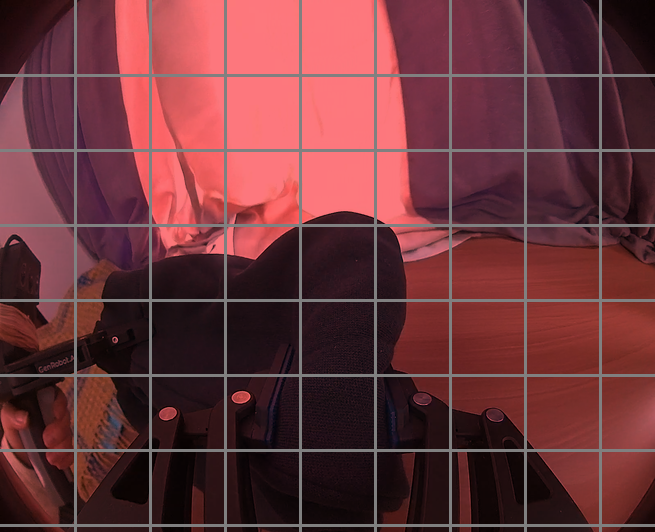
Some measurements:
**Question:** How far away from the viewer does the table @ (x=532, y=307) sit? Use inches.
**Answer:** Somewhere near 10.3 inches.

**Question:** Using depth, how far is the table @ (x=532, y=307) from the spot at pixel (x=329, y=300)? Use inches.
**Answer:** Approximately 12.5 inches.

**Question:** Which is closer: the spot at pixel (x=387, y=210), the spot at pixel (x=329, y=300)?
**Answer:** the spot at pixel (x=329, y=300)

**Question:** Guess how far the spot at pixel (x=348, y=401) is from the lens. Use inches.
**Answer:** Approximately 2.9 inches.

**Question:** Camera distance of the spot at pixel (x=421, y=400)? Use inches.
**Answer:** It's 2.9 inches away.

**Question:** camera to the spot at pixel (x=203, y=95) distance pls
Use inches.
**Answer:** The camera is 8.3 inches from the spot at pixel (x=203, y=95).

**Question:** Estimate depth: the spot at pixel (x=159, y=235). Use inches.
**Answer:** Roughly 19.5 inches.

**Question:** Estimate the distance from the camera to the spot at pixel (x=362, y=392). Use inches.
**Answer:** Close to 3.1 inches.

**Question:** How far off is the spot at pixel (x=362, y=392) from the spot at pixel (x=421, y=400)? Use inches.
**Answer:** Approximately 0.8 inches.

